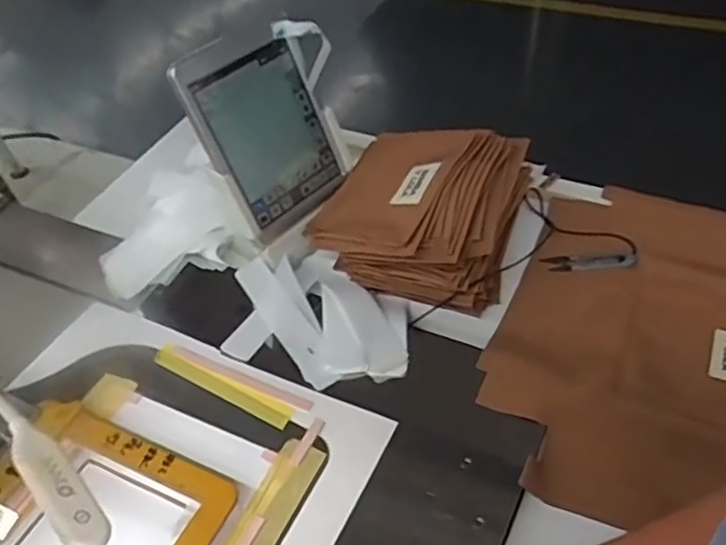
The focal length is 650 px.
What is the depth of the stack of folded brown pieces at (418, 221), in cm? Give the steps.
Edge pixels: (309, 222), (513, 221)
Real size: about 23.2 cm
Apparent size = sqrt((513 - 309)^2 + (222 - 221)^2) = 204 px
Depth = focal length * real size / apparent size = 650 * 23.2 / 204 = 73.9 cm
